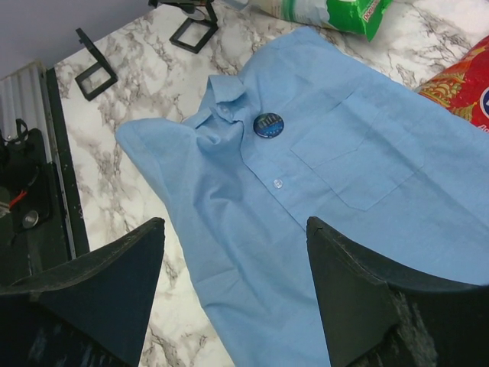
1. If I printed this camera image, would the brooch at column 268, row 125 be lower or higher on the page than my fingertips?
higher
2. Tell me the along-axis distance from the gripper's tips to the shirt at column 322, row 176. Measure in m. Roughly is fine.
~0.17 metres
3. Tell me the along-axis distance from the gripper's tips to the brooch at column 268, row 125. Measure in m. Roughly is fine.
~0.26 metres
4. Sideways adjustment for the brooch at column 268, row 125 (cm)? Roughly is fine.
4 centimetres to the right
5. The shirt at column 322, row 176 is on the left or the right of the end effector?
right
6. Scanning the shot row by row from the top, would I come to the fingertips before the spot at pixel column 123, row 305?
yes
